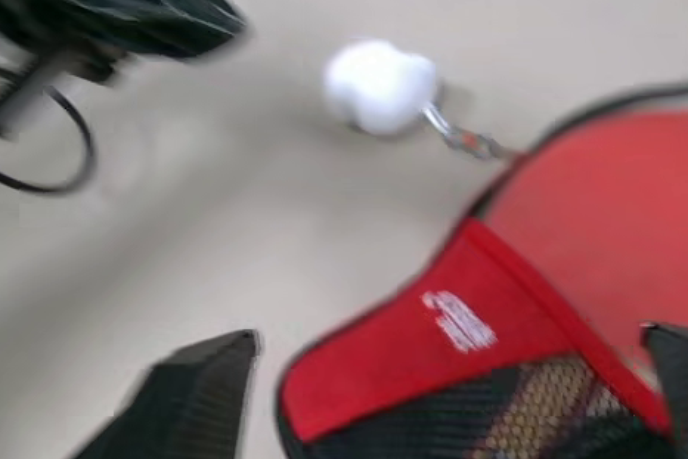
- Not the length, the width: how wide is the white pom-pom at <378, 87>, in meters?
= 0.061
